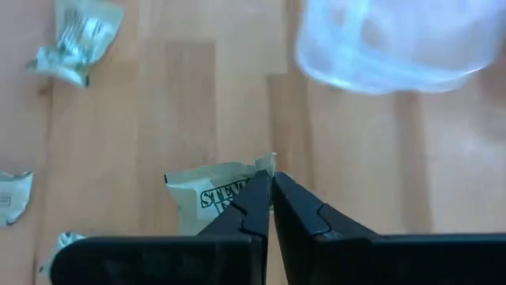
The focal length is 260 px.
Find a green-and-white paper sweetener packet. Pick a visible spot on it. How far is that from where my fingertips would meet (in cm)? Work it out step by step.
Where the fingertips would meet: pixel (277, 185), depth ~ 10.9 cm
Green-and-white paper sweetener packet: pixel (14, 183), depth ~ 12.8 cm
Ahead = object depth - fingertip depth = 12.8 - 10.9 = 1.9 cm
Right of the fingertips ~ -13.0 cm
Down from the fingertips ~ 0.3 cm
Total distance = sqrt(ahead**2 + right**2 + down**2) = sqrt(1.9**2 + (-13.0)**2 + 0.3**2) = 13.1 cm
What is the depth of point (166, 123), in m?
0.145
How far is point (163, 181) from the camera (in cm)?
14.2
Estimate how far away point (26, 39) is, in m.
0.140
